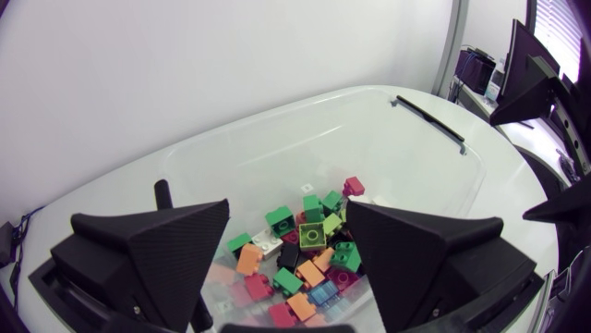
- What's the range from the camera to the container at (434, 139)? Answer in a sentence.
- The camera's distance to the container at (434, 139) comes out to 20 centimetres.
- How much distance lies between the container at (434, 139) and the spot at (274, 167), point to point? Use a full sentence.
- The distance of the container at (434, 139) from the spot at (274, 167) is about 19 centimetres.
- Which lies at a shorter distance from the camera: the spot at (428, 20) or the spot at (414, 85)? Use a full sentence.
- Depth-wise, of the spot at (428, 20) and the spot at (414, 85), the nearer is the spot at (428, 20).
